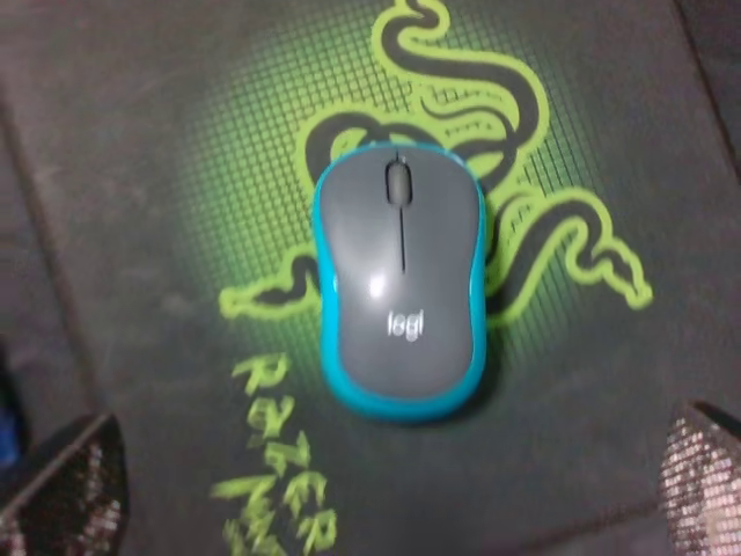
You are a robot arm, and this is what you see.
sideways and vertical correction to aim the gripper at the mouse at (397,209)? Answer: 1 centimetre to the right / 1 centimetre up
Teleop check — nudging the hand 6 centimetres forward, would it still be short of the mouse at (397,209)? (Y/N) Answer: Y
